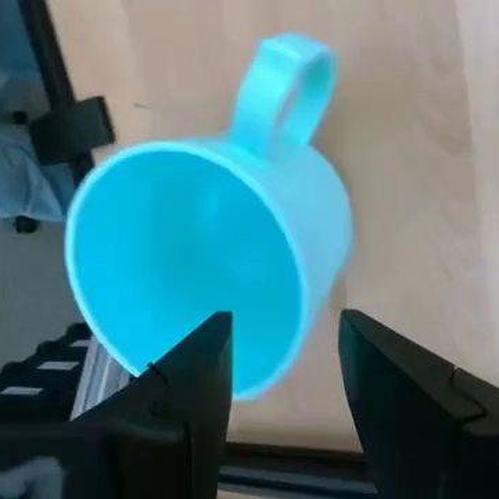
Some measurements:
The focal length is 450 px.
[INFO] Wrist-cam up/down from the gripper axis toward the handle at (280, 83): Up
[INFO] approach-axis distance from fingertips to the handle at (280, 83): 3.2 centimetres
